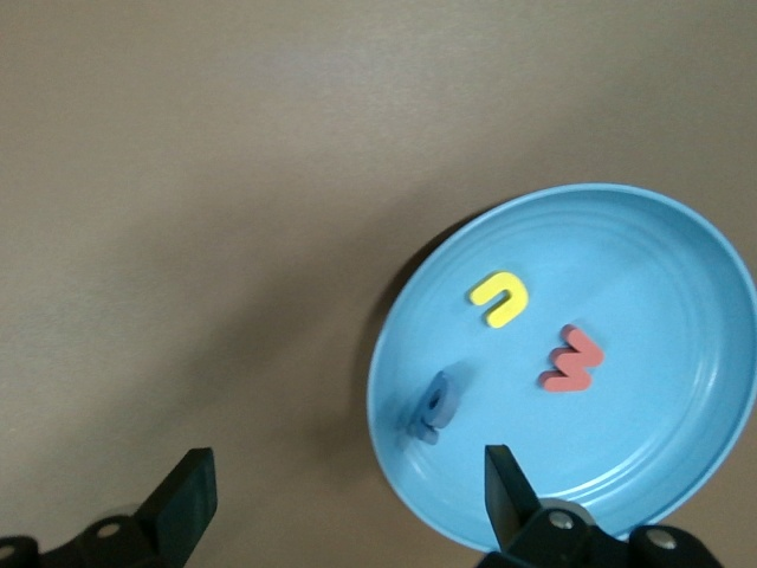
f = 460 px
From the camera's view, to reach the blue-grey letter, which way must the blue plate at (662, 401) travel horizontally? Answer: left
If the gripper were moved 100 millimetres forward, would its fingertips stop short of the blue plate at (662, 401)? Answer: No
